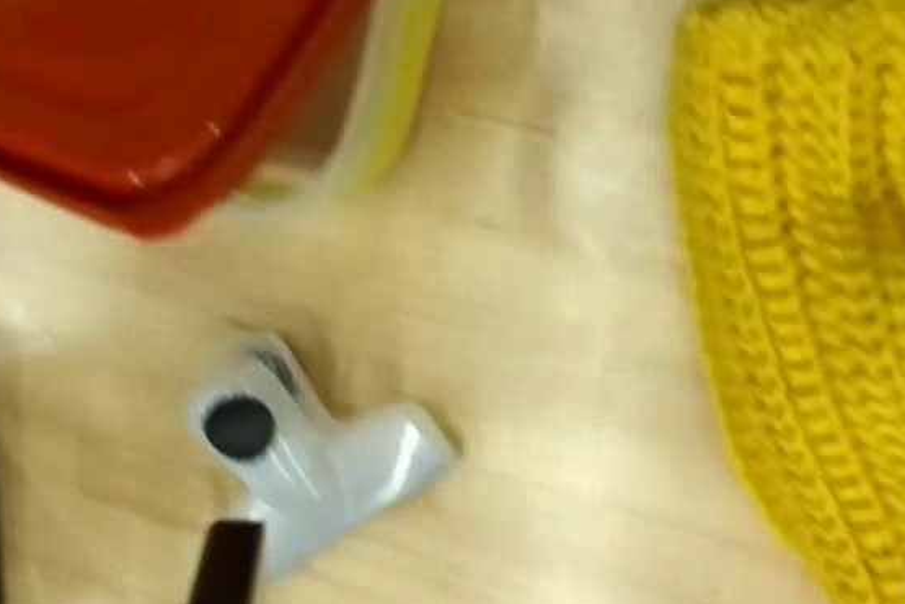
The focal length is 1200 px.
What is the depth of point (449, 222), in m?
0.37
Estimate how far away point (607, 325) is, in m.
0.36
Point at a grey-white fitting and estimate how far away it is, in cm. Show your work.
Location: (330, 462)
Edges: (250, 335), (366, 523)
Size in pixels = sqrt((366 - 250)**2 + (523 - 335)**2) = 221 px
True size ~ 7.4 cm
Depth = focal length * true size / size in pixels = 1200 * 7.4 / 221 = 40.2 cm
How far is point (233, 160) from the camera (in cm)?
24.3
